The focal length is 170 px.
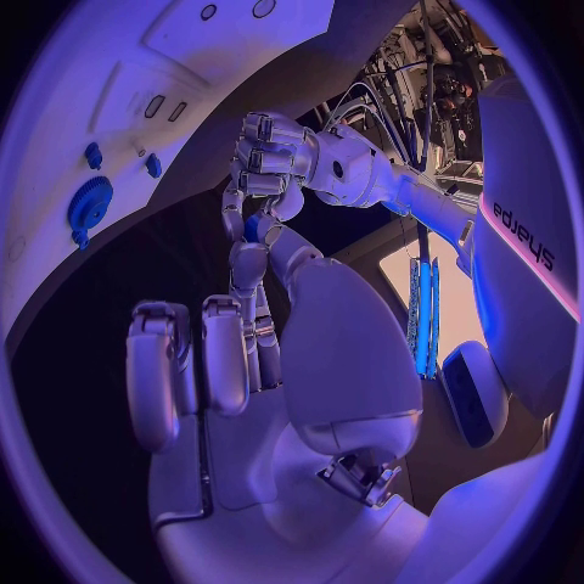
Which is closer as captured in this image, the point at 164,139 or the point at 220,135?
the point at 164,139

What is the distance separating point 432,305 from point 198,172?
81.7cm

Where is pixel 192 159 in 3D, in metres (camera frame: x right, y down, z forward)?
(-0.191, -0.214, 0.257)

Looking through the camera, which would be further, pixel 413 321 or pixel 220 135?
pixel 413 321

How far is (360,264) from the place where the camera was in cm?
257.0

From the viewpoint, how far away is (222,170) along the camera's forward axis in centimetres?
47.5

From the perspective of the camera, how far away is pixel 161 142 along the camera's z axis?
139mm

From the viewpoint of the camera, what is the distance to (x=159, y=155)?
15.7 centimetres

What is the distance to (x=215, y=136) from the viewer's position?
0.799 ft

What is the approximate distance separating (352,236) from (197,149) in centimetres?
319.3

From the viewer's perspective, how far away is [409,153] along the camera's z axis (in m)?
0.438

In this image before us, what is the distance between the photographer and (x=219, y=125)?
0.713ft

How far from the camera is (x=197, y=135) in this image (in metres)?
0.195

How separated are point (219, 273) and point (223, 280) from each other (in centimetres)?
4.6

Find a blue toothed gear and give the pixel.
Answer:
(89,201)

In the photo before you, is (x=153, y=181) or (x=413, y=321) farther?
(x=413, y=321)

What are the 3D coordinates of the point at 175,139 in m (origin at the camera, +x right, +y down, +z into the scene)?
(-0.156, -0.172, 0.158)

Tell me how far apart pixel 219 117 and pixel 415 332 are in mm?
722
